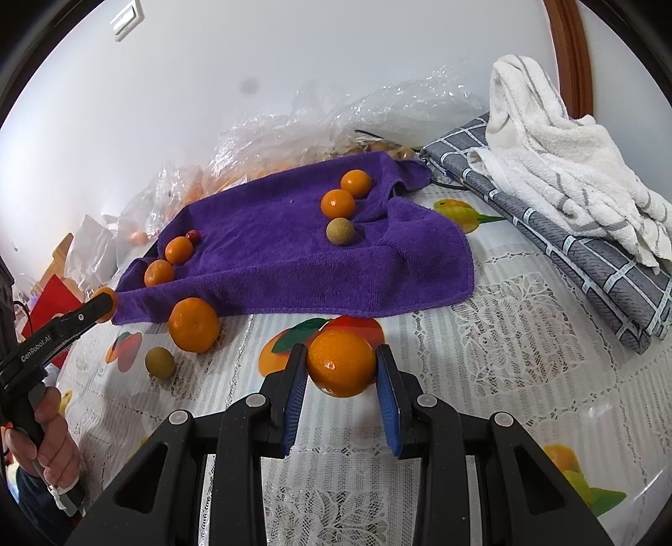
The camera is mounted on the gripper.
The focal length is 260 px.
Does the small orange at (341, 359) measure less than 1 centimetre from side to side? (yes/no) no
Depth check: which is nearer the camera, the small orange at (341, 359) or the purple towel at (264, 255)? small orange
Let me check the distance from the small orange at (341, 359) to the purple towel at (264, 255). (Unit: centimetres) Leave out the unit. 17.1
